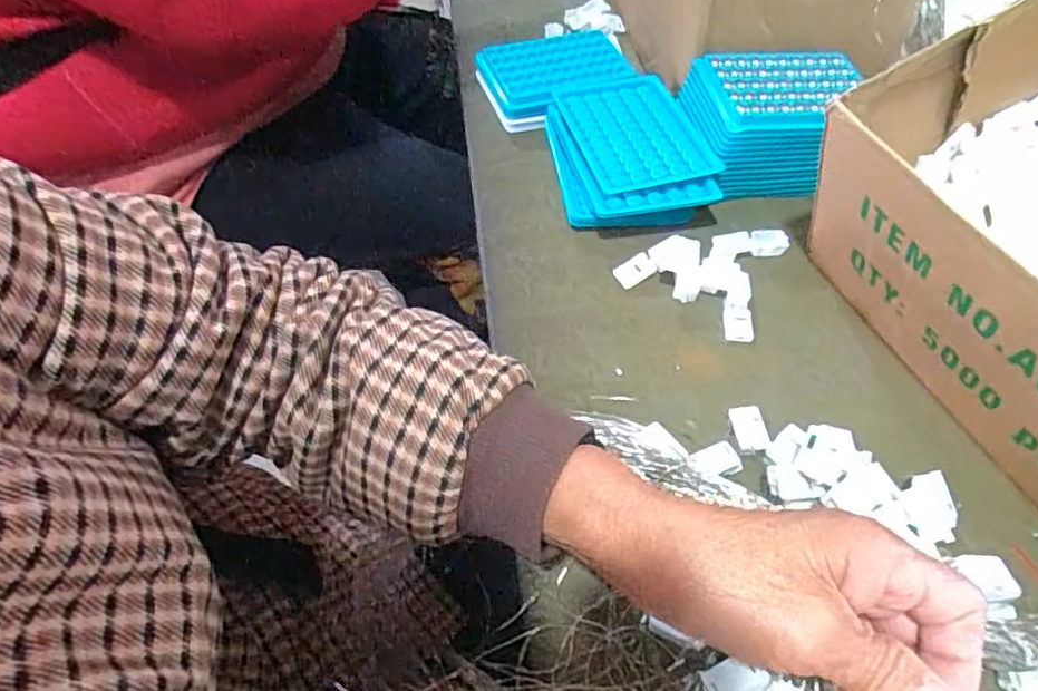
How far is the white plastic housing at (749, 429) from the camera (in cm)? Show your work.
Endpoints: (742, 406), (756, 452)
True size: about 2.8 cm
Size in pixels = sqrt((756 - 742)^2 + (452 - 406)^2) = 48 px
Focal length: about 630 px
Distance = focal length * true size / size in pixels = 630 * 2.8 / 48 = 36.8 cm
